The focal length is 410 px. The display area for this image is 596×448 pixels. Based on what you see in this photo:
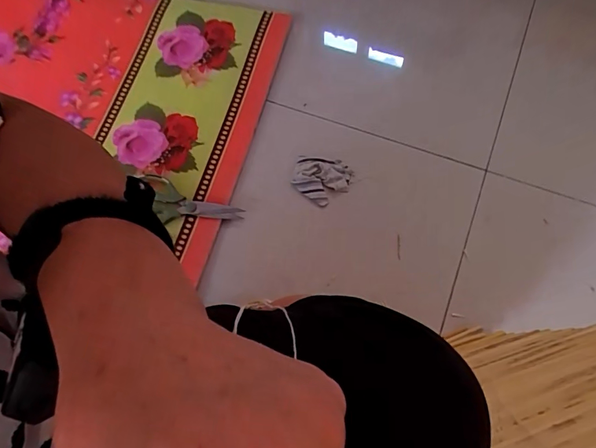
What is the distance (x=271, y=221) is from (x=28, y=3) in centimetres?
70.7

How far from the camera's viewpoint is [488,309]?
25.89 inches

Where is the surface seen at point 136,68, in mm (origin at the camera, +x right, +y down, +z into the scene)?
(-342, -331, 895)

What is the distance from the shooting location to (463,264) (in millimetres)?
683

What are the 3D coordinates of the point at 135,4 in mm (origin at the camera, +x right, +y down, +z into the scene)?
(-342, -465, 894)

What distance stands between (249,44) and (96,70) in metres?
0.309

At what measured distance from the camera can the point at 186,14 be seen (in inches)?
34.91

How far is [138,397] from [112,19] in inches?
39.44

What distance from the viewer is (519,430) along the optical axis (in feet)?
1.006

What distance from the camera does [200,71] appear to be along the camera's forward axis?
847 millimetres

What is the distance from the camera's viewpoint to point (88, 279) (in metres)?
0.155

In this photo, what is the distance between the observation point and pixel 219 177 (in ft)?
2.597

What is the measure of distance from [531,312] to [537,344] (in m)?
0.136

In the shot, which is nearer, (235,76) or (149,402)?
(149,402)

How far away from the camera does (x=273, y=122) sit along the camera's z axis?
855 mm

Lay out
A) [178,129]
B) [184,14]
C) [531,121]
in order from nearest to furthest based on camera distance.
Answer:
[178,129]
[184,14]
[531,121]

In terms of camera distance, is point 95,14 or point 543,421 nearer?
point 543,421

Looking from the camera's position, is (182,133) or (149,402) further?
(182,133)

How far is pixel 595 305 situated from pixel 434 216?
0.950 feet

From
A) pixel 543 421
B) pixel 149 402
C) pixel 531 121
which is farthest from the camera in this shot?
pixel 531 121

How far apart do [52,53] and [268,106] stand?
45.5 centimetres

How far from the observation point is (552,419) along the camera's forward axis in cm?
31.0

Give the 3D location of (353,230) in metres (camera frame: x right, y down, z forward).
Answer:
(0.100, 0.011, 0.725)
